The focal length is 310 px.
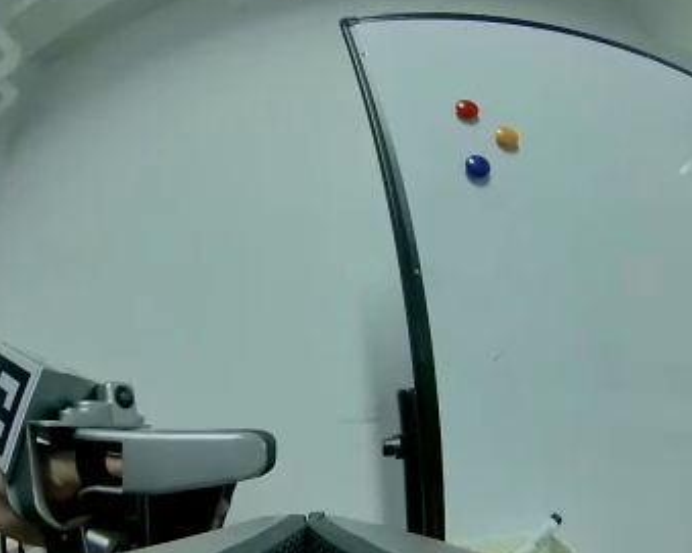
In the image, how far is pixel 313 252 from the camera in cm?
90.0

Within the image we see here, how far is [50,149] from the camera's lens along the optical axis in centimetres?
118.5

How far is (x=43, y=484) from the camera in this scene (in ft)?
0.28

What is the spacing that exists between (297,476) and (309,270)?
0.57 m

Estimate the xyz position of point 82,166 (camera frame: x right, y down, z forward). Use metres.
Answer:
(-1.127, -0.564, 1.108)

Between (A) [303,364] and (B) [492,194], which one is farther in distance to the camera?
(A) [303,364]

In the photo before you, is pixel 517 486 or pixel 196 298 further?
pixel 196 298

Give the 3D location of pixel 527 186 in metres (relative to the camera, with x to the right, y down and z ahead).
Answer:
(0.218, -0.115, 0.362)

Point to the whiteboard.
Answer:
(613, 307)

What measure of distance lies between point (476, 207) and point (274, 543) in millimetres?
368

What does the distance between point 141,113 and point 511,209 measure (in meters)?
1.50

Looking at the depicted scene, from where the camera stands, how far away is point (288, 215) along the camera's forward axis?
94.6 cm

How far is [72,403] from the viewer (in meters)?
0.12

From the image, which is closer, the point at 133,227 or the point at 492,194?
the point at 492,194

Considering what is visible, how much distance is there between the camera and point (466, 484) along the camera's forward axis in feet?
0.85

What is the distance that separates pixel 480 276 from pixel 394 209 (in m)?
0.12

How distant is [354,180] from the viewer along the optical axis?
0.98 metres

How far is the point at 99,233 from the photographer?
0.97 meters
